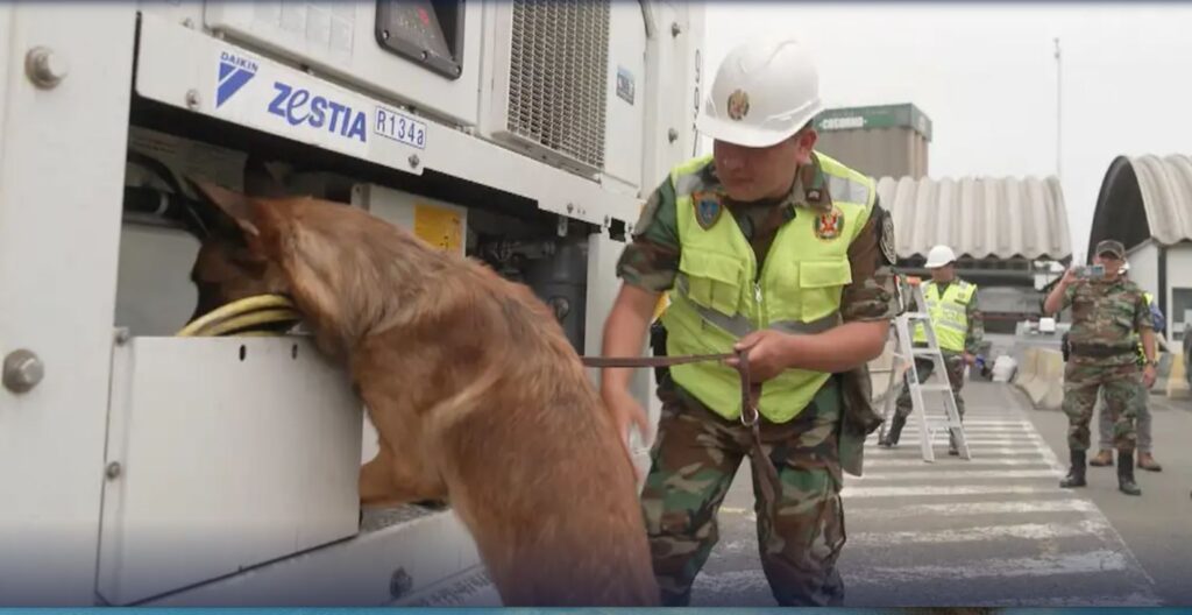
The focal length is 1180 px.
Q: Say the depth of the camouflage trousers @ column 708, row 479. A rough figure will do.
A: Maybe 301 cm.
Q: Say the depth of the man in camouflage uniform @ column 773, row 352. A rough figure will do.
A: Maybe 275 cm.
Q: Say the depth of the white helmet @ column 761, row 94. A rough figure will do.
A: Maybe 269 cm.
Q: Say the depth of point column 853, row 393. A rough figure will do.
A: Maybe 306 cm.
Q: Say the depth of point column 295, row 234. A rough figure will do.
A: Maybe 242 cm.
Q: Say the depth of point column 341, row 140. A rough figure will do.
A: Maybe 241 cm.
